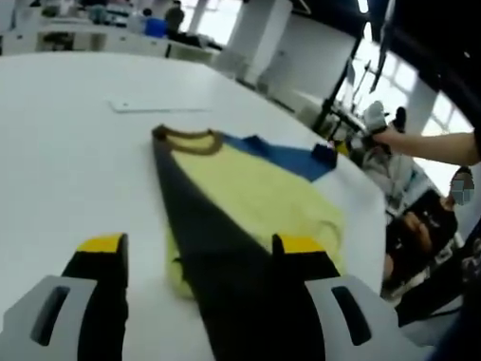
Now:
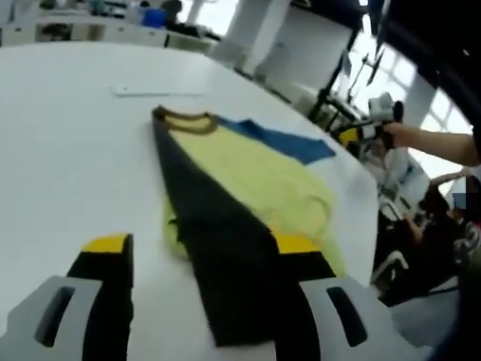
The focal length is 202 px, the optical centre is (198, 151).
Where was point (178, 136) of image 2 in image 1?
[180, 157]
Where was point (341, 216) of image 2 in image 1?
[348, 235]
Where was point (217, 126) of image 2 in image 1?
[222, 145]
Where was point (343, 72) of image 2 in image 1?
[347, 81]
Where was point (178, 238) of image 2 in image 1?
[183, 277]
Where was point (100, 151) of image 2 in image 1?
[97, 176]
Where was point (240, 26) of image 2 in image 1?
[241, 35]
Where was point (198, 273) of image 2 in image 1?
[203, 309]
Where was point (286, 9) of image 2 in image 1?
[287, 17]
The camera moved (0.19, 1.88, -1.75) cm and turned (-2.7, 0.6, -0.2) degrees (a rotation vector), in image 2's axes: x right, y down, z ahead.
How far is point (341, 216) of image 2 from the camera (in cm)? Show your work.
Same point in image 1: (348, 235)
Lens distortion: too large to triangulate
Depth by eye ~ 29.7 cm
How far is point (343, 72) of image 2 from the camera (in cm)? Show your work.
Same point in image 1: (347, 81)
Lens distortion: too large to triangulate
Depth by eye ~ 78.2 cm
